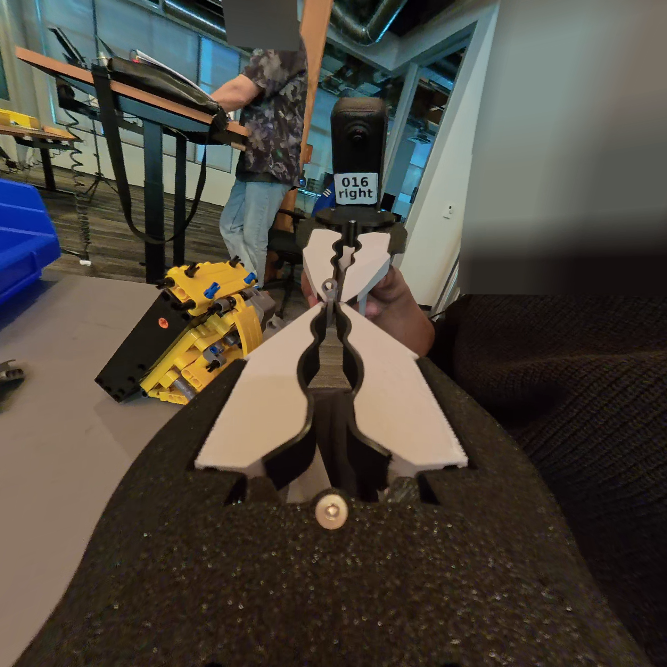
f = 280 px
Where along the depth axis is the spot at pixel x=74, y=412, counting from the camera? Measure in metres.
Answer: Somewhere near 0.198 metres.
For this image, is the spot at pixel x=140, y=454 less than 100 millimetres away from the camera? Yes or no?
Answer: yes
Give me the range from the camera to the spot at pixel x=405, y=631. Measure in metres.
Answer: Roughly 0.039 metres from the viewpoint.
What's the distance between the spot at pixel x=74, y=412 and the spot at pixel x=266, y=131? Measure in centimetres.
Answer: Approximately 165.3 centimetres.
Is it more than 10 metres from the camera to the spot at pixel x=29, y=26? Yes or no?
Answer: no
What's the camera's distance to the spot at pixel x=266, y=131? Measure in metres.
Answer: The depth is 1.430 metres.
